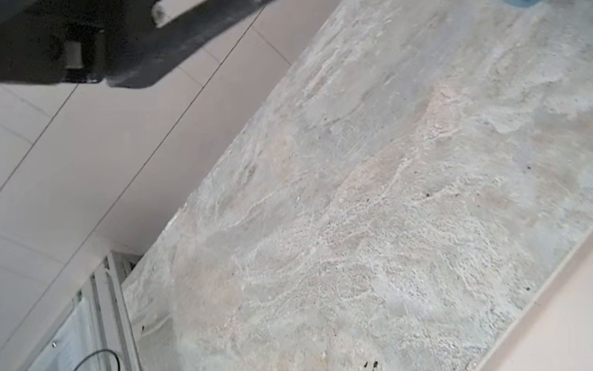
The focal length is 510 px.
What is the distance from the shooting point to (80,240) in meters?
0.704

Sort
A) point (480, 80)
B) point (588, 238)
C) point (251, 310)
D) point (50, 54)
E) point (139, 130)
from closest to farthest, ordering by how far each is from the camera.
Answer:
point (50, 54) < point (588, 238) < point (480, 80) < point (251, 310) < point (139, 130)

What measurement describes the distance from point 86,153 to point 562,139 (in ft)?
1.786

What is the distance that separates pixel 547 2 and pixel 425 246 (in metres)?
0.218

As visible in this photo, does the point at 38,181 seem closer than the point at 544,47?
No

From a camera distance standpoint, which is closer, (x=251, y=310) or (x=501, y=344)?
(x=501, y=344)

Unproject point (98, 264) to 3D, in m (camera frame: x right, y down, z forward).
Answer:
(-0.279, 0.106, 0.731)

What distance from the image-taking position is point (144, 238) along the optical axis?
74.0 centimetres

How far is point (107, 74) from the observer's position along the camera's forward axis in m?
0.184

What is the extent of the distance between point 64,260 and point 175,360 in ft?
0.888

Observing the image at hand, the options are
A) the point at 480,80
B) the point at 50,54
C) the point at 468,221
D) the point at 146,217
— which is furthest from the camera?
the point at 146,217

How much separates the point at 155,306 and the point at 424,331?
1.150 ft

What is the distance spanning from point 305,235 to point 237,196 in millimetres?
134

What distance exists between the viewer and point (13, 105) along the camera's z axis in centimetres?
59.6

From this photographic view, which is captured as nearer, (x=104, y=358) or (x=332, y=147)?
(x=332, y=147)

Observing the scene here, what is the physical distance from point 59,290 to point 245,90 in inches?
14.47

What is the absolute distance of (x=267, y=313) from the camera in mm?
473

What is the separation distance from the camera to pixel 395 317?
0.381m

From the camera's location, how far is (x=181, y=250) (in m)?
0.612

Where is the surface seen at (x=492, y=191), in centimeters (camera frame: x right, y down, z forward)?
(14.6, 0.6, 37.3)

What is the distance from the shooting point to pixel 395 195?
1.418 feet

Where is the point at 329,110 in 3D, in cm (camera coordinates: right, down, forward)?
(3.5, -7.4, 54.5)

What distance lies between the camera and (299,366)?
42.1 centimetres
